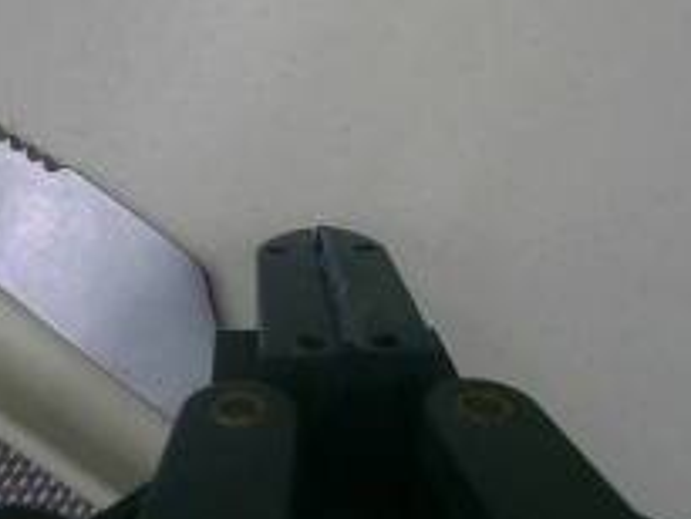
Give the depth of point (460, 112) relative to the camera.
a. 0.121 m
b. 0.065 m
a.

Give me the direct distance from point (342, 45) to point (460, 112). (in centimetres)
2.2 cm

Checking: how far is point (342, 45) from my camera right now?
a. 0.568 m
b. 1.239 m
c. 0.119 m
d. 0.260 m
c.

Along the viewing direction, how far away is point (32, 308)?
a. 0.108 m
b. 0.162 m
a.

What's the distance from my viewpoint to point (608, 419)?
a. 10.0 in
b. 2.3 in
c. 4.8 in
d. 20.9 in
c.

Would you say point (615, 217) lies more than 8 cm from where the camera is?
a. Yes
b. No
a.

